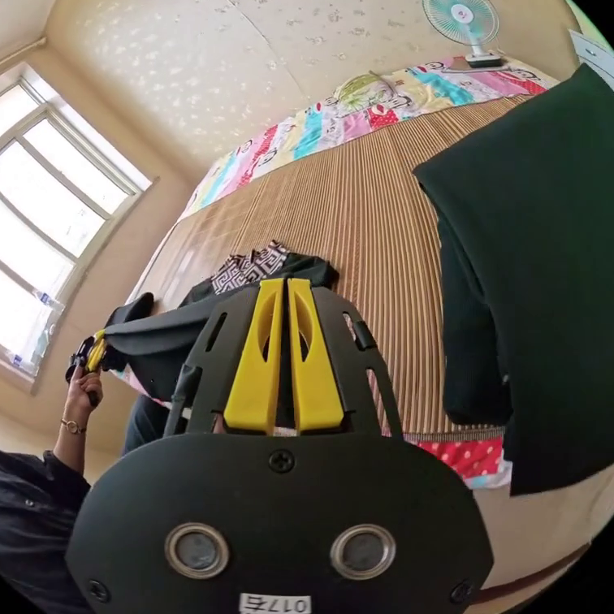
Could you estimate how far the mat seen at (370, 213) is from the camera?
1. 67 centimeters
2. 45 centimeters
2
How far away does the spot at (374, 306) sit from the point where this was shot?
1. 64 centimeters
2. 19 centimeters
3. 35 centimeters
3
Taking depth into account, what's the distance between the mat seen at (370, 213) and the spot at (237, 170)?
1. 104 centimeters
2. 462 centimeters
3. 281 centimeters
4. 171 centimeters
1
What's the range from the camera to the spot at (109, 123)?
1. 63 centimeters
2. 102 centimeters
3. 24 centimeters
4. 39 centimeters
2
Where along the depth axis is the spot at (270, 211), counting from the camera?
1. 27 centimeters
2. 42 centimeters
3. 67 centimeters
3
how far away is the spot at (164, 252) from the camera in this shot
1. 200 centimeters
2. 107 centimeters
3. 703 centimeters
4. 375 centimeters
2
